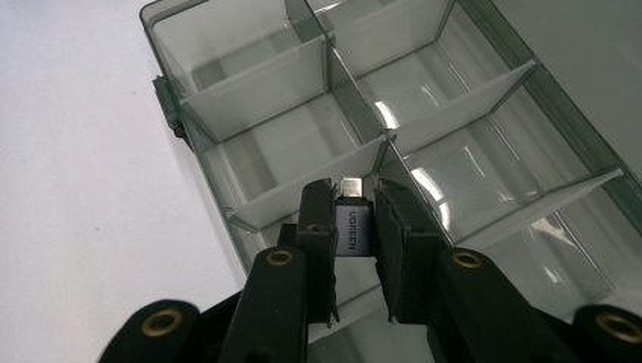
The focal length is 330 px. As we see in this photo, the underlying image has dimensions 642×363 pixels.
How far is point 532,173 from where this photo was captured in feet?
0.50

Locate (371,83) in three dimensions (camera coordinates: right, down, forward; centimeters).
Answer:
(2.6, -5.0, 16.9)

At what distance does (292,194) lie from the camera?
0.401 feet

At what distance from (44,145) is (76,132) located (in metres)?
0.02

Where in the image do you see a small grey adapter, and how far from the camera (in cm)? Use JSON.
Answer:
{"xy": [352, 230], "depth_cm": 8.7}

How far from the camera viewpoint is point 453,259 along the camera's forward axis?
2.57 inches

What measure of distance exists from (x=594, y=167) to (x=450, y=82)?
7.3 cm

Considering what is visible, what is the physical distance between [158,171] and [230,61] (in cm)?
6.9

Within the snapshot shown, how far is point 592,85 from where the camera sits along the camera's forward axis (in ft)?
0.53

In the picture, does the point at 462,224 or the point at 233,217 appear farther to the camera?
the point at 462,224

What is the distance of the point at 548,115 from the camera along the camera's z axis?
0.13 m

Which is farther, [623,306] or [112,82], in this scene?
[112,82]

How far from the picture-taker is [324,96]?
0.548ft

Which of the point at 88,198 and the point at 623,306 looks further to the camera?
the point at 88,198

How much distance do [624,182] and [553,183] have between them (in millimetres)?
38

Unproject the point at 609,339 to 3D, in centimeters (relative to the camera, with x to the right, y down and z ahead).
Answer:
(4.4, 2.4, 5.0)

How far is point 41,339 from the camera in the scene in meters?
0.15

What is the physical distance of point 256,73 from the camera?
0.13 m
